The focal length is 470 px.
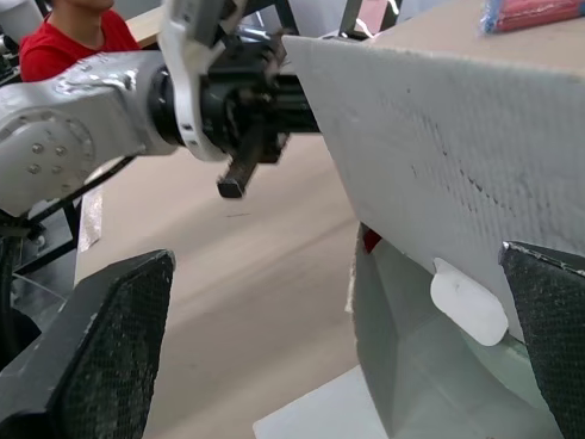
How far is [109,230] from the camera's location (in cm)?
41.2

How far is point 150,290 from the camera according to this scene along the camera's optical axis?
0.085 metres

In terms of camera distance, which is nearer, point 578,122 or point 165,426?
point 578,122

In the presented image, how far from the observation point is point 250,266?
299 mm

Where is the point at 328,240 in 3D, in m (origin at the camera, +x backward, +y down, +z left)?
(-0.295, 0.013, -0.023)

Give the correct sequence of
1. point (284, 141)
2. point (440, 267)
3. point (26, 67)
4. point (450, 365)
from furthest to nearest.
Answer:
point (26, 67) → point (284, 141) → point (450, 365) → point (440, 267)

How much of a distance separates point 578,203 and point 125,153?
24.1cm

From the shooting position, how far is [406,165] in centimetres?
12.2

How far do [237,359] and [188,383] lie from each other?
27mm

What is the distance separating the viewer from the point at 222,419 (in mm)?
210

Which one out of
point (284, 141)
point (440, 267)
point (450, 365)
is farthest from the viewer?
point (284, 141)

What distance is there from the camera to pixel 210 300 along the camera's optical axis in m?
0.283

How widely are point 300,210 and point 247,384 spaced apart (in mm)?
143

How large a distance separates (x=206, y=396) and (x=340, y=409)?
0.224ft

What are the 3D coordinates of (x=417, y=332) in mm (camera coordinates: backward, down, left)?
(-212, 52, -58)

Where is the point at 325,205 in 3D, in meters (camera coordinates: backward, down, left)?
(-0.328, -0.010, -0.024)

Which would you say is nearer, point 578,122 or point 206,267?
point 578,122

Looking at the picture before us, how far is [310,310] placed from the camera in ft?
0.820

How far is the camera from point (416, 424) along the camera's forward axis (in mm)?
180

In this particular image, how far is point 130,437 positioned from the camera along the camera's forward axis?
0.072 metres

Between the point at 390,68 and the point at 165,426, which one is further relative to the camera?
the point at 165,426

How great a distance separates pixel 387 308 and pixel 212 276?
140mm
